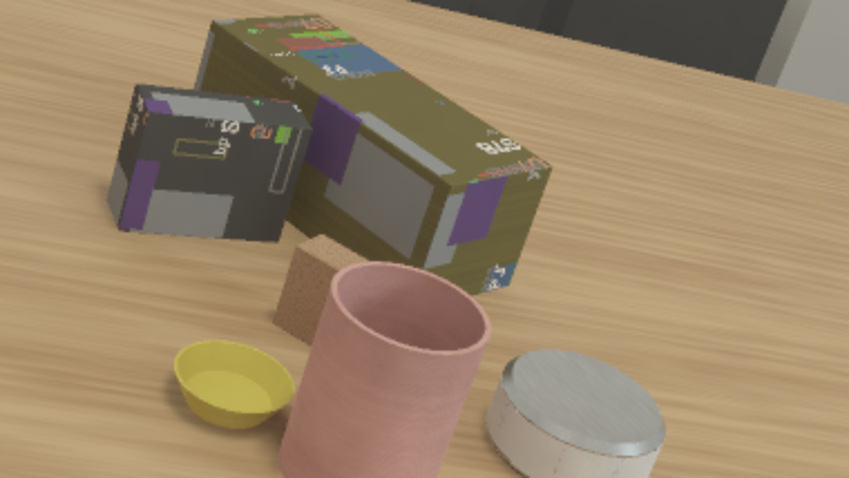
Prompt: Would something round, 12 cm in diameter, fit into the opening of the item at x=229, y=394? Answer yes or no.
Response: No

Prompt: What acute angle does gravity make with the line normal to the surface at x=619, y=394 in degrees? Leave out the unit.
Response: 0

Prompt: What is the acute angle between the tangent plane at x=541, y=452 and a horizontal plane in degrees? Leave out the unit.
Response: 90

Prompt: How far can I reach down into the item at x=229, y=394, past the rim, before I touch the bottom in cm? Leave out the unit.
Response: 1

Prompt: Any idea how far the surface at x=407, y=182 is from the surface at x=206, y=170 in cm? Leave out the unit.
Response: 11

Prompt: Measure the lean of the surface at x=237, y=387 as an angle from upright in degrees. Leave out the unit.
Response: 89

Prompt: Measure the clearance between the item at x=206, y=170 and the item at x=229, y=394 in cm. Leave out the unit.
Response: 12

